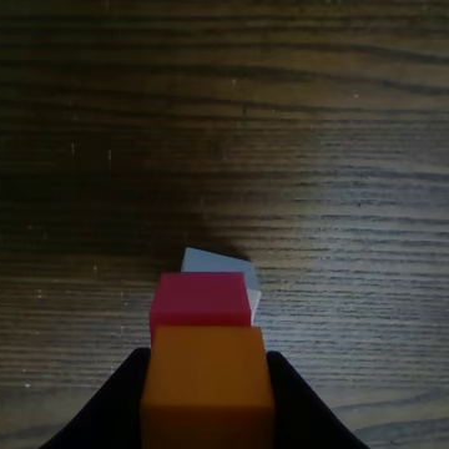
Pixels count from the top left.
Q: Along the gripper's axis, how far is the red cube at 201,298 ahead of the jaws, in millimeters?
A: 16
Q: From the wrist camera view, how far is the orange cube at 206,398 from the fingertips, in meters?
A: 0.022
